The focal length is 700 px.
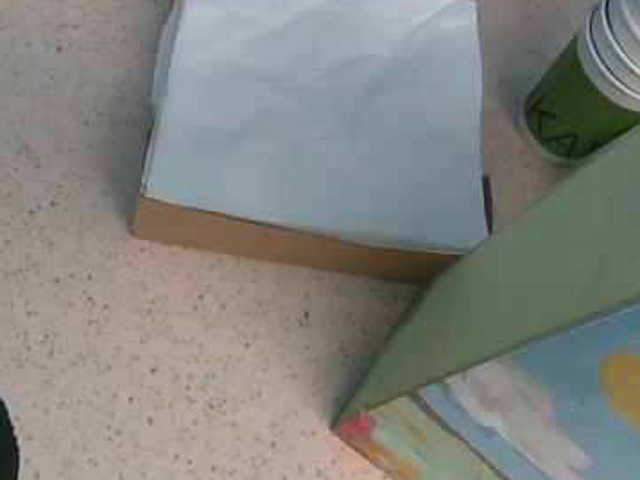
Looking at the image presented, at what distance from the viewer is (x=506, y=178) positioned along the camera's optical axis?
51.8 cm

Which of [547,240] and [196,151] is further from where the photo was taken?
[196,151]

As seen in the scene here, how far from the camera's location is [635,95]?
1.421 feet

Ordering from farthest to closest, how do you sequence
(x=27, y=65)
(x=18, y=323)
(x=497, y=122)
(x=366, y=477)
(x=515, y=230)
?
1. (x=497, y=122)
2. (x=27, y=65)
3. (x=366, y=477)
4. (x=18, y=323)
5. (x=515, y=230)

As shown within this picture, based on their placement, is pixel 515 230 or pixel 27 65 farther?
pixel 27 65

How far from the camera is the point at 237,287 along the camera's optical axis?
0.423 metres

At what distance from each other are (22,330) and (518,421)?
261 millimetres

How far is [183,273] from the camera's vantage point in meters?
0.417

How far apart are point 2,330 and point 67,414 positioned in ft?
0.185

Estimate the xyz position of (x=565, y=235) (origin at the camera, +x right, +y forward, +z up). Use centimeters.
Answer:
(9.2, 26.0, 0.2)

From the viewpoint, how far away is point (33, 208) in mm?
404

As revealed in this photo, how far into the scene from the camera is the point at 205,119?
1.286 feet

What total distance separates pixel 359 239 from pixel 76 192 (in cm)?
17.0

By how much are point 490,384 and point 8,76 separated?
13.60 inches

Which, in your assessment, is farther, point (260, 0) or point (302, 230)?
point (260, 0)

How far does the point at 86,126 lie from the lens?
432 mm

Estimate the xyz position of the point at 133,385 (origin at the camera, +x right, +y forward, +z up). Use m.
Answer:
(-0.100, 0.385, -0.078)

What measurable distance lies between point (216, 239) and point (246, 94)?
8.7cm

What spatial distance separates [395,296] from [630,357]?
0.264 m

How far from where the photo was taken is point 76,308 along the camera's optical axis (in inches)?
15.39

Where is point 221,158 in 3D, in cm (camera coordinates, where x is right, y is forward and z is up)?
(-5.4, 38.5, 4.5)

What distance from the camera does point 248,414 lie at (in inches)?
15.67

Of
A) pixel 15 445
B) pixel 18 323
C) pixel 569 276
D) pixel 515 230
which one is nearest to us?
pixel 15 445
